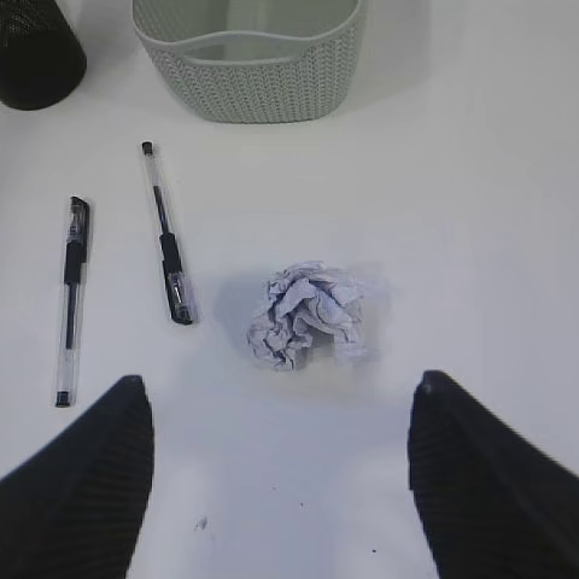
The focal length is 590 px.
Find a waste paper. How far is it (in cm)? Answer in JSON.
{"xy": [308, 314], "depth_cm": 33.2}
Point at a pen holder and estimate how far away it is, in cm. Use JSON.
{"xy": [10, 47], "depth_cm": 42.8}
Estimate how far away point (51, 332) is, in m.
0.391
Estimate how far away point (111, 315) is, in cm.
39.1
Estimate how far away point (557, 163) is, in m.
0.392
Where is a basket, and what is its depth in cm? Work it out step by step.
Pixel: (249, 71)
Opposite edges: (152, 62), (356, 62)
Span in pixels = 356 - 152 = 204 px
True span ≈ 13.3 cm
Depth = focal length * true span / span in pixels = 590 * 13.3 / 204 = 38.5 cm
